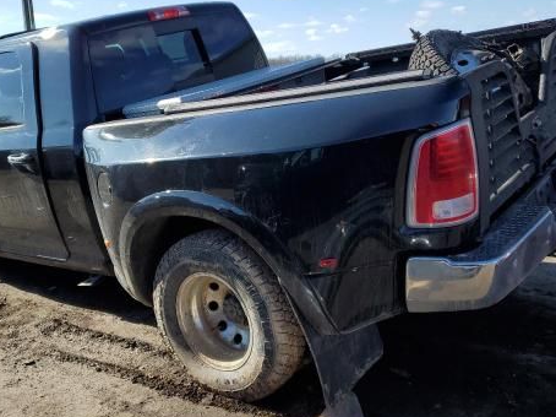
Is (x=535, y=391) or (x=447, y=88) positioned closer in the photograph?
(x=447, y=88)

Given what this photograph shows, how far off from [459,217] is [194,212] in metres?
1.20

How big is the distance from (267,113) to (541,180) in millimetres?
1551

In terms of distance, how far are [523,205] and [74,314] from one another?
3204 mm

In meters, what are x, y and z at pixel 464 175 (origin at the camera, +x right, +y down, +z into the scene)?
(0.72, -0.13, 2.36)

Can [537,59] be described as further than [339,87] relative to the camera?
Yes

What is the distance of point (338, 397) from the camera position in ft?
8.89

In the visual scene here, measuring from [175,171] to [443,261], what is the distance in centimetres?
130

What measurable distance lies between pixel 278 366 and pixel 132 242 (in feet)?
3.39

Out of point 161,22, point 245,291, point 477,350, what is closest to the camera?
point 245,291

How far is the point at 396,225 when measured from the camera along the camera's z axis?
2389 millimetres

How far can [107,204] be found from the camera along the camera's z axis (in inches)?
129

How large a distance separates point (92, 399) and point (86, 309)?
1.36 m

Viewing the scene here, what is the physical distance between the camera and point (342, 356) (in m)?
2.76

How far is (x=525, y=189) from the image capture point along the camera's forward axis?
3.08 m

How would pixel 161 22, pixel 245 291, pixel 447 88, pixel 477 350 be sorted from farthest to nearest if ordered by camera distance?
pixel 161 22, pixel 477 350, pixel 245 291, pixel 447 88

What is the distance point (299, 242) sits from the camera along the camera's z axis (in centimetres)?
251

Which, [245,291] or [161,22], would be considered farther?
[161,22]

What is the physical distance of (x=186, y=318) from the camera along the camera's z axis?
3189 mm

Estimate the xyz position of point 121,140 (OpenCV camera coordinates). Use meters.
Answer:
(-0.83, -0.36, 3.11)

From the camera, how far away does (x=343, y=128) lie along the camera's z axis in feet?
7.81

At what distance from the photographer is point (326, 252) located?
2.48 meters

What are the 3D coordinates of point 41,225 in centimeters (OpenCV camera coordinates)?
(-161, 11, 398)
